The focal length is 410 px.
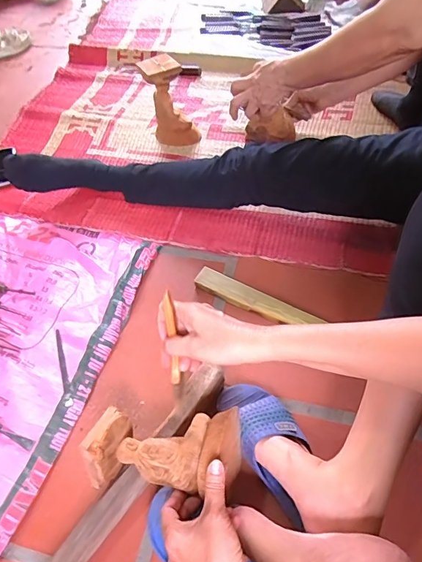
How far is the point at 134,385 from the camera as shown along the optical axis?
0.645 meters

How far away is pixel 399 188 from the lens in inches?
25.91

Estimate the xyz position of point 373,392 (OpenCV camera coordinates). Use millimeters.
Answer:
(176, 122, 450)

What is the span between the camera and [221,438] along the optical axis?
1.524 ft

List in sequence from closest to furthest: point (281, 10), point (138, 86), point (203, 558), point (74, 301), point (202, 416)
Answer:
1. point (203, 558)
2. point (202, 416)
3. point (74, 301)
4. point (138, 86)
5. point (281, 10)

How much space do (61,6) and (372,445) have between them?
6.117 feet

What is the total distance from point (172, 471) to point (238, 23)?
1366 mm

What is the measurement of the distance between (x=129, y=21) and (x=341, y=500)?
62.85 inches

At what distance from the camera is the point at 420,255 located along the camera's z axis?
42.4 centimetres

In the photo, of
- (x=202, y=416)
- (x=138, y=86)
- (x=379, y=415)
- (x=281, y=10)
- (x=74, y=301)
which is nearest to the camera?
(x=379, y=415)

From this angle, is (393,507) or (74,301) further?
(74,301)

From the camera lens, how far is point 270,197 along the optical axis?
2.479ft

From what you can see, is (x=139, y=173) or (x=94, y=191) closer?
(x=139, y=173)

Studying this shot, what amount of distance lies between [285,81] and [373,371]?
56.4 cm

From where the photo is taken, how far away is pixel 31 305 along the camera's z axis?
2.429 feet

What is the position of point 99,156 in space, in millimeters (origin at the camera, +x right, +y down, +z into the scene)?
(-267, -298, 990)

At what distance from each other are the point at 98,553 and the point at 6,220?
25.78 inches

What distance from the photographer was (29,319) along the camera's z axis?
726 millimetres

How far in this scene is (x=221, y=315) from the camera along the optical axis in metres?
0.454

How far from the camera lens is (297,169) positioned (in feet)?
2.276

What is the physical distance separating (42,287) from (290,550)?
0.576 metres

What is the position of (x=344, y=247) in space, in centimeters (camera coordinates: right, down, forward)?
(24.4, -6.1, 75.5)

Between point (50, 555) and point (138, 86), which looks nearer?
point (50, 555)
